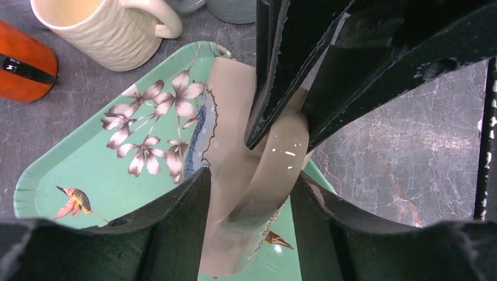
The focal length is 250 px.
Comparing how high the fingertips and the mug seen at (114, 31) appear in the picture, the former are lower.
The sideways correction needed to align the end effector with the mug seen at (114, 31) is 13.3 centimetres left.
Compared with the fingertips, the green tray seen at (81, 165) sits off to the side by 20.0 centimetres left.
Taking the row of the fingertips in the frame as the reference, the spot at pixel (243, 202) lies below it.
